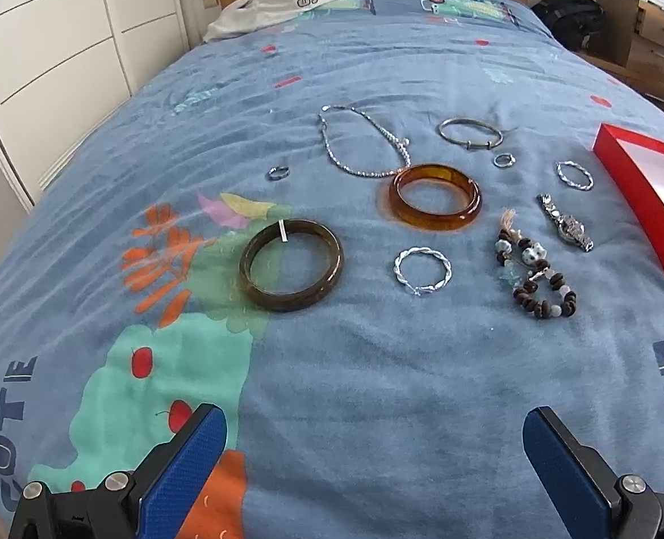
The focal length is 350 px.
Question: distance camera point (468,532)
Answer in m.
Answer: I'd say 0.121m.

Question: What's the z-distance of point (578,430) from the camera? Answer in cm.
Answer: It's roughly 13.8cm from the lens.

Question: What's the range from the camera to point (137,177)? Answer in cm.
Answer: It's roughly 37.1cm from the lens.

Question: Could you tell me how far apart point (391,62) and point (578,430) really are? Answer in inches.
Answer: That's roughly 24.0in.

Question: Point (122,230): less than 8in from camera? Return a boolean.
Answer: false

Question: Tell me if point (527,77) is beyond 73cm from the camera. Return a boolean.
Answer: false

